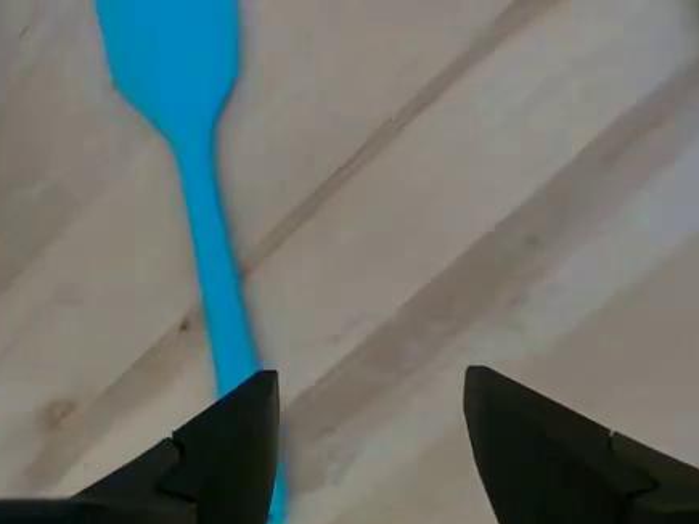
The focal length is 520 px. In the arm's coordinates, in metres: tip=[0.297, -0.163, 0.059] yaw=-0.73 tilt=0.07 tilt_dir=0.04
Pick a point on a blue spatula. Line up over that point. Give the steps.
Blue spatula: at (195, 192)
Going straight down, the gripper lands at: (345, 310)
Offset right in the picture ≈ -0.041 m
Offset up in the picture ≈ 0.036 m
Picture right, in the arm's axes = (cos(yaw), sin(yaw)) = (cos(-0.73), sin(-0.73)) = (0.745, -0.667)
Picture up, in the arm's axes = (-sin(yaw), cos(yaw)) = (0.667, 0.745)
Move = offset right × picture right + offset up × picture up = -0.041 × (0.745, -0.667) + 0.036 × (0.667, 0.745) = (-0.007, 0.054) m
Goal = tip + move = (0.297, -0.163) + (-0.007, 0.054) = (0.290, -0.109) m
Distance to move = √((-0.007)² + 0.054²) = 0.054 m
Already lined up (within 0.02 m)? 0.054 ≥ 0.02, so no
